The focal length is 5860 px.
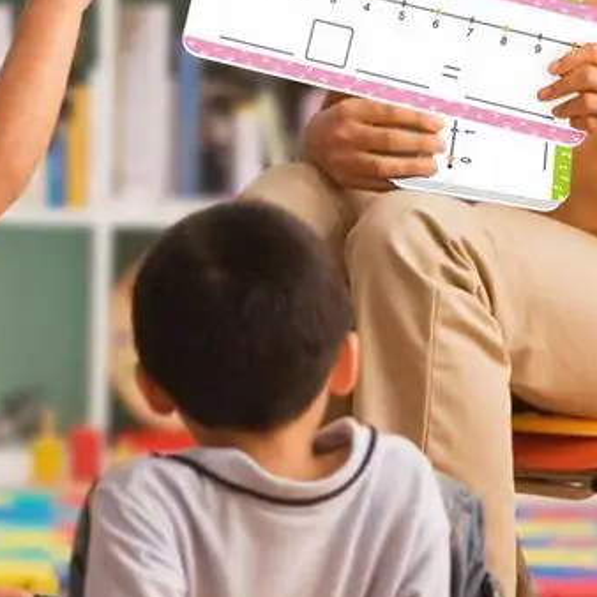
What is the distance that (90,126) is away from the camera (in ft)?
32.9

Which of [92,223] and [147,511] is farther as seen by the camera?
[92,223]

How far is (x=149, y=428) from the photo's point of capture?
1011 cm

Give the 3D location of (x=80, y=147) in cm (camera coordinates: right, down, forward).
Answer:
(-37, -26, 1003)

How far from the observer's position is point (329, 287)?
3.70 metres

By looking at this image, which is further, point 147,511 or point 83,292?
point 83,292

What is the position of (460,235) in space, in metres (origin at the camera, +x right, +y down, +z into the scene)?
(0.13, -0.05, 4.73)

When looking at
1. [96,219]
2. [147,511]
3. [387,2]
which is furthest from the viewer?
[96,219]

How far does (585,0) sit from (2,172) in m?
1.18

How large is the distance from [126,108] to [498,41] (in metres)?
5.51

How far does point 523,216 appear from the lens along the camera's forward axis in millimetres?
4888

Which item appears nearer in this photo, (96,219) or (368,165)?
(368,165)

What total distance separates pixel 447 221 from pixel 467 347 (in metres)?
0.11

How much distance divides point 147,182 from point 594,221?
5087mm

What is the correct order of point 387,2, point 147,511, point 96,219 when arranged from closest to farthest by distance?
point 147,511, point 387,2, point 96,219

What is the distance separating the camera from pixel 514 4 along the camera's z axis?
470 cm

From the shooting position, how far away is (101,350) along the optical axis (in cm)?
997

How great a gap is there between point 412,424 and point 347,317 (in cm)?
96

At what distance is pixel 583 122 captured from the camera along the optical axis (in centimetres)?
469

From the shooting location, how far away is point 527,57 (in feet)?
15.4

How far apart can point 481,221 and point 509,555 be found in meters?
0.29

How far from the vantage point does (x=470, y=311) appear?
4698 millimetres

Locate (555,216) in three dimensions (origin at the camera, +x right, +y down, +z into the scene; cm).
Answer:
(22, -7, 508)
